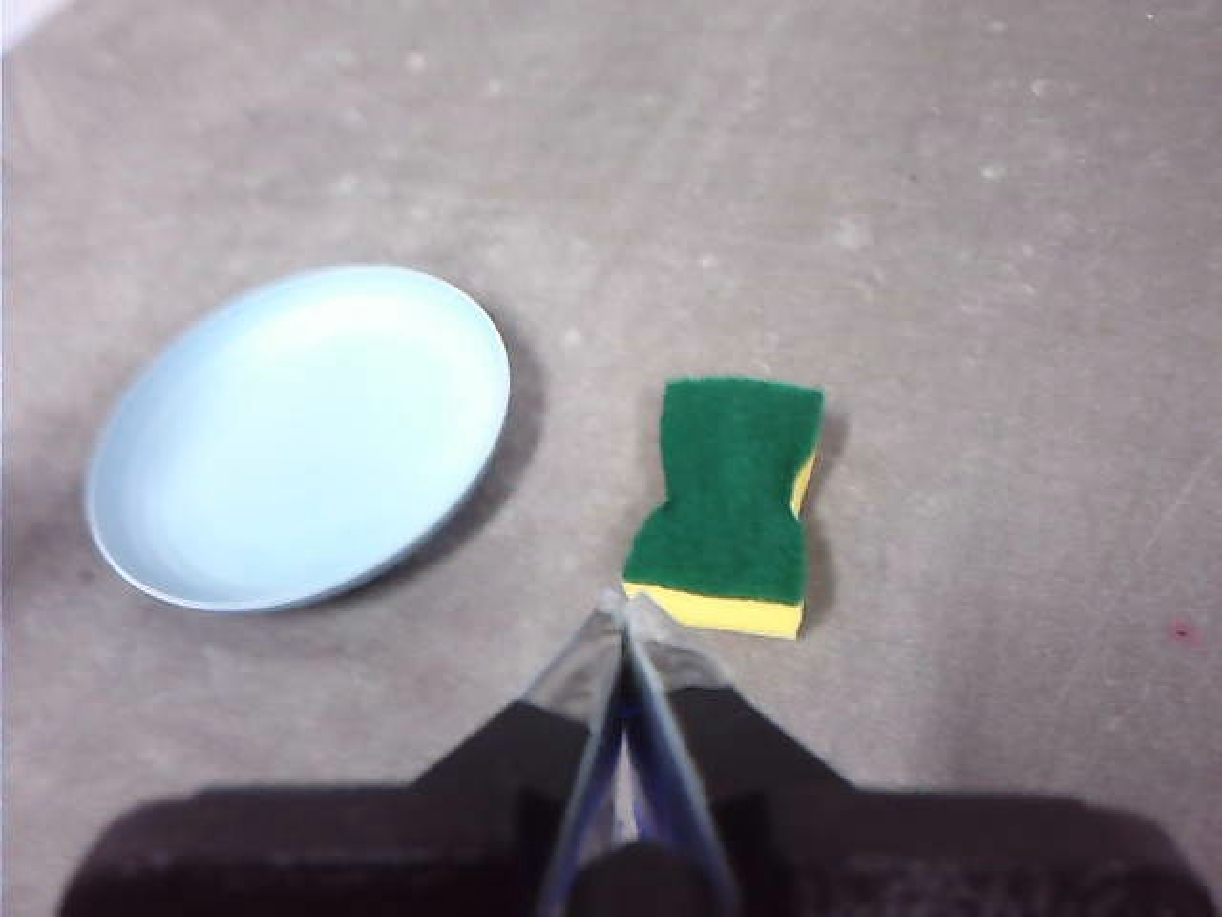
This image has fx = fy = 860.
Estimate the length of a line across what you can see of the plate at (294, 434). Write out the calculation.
Physical size: about 19.6 cm
Edges: (118, 572), (481, 308)
Size in pixels = sqrt((481 - 118)^2 + (572 - 308)^2) = 449 px
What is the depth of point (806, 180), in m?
0.482
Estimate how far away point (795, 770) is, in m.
0.083
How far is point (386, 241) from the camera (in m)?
0.509
